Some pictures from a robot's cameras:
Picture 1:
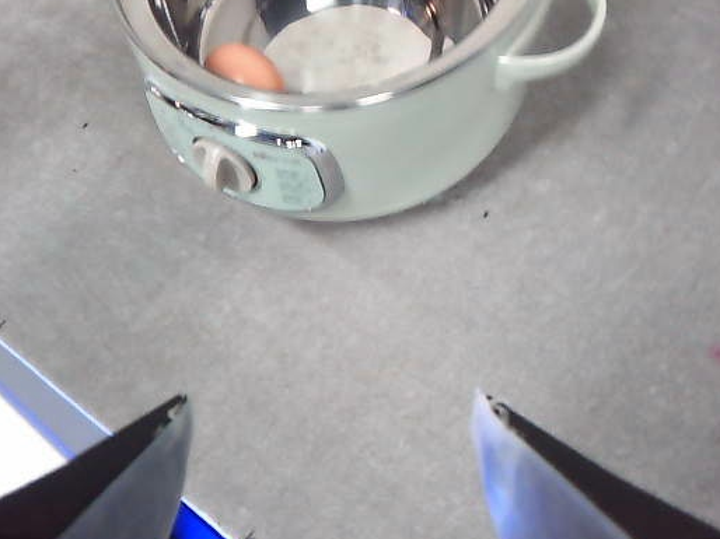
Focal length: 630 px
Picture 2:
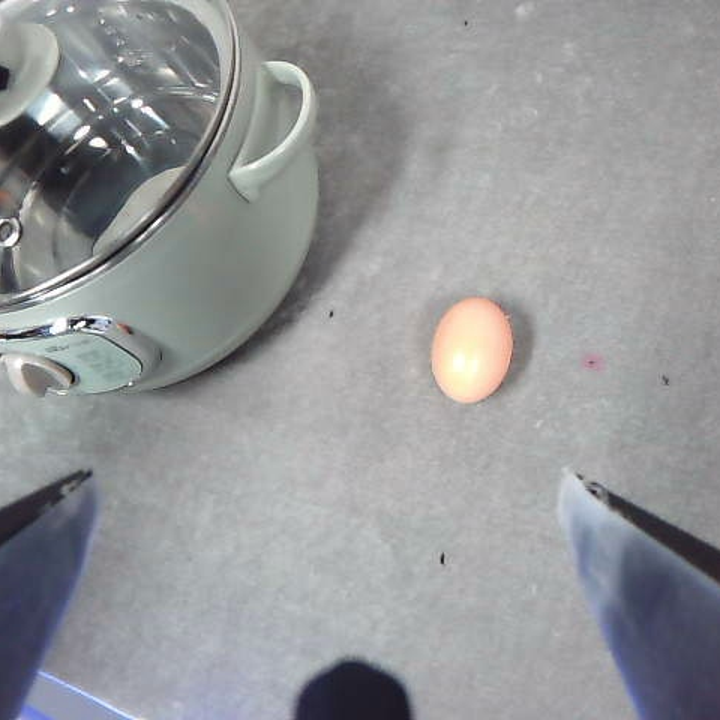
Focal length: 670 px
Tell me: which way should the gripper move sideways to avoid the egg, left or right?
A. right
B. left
B
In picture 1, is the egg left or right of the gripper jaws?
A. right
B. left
B
